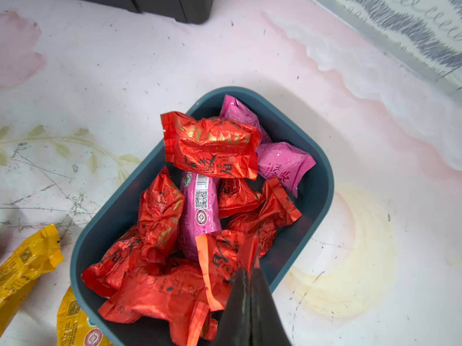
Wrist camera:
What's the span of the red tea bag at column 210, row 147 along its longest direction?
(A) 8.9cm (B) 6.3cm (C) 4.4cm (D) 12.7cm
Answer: A
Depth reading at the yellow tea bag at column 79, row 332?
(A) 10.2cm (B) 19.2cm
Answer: B
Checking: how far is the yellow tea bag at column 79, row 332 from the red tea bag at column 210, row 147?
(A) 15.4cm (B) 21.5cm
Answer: B
